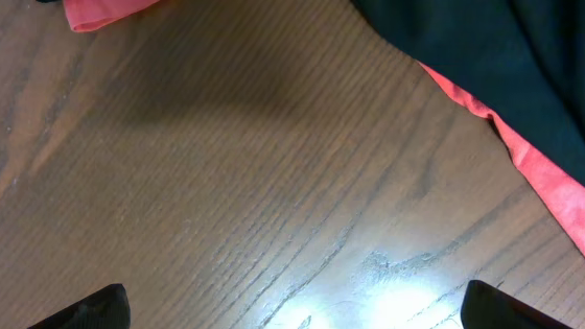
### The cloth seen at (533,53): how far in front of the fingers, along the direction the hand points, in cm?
Estimated 12.3 cm.

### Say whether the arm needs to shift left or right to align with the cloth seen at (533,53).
Right for the cloth seen at (533,53).

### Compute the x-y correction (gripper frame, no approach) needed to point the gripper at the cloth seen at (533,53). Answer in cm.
It's 12.9 cm right and 6.1 cm up in the gripper's frame.

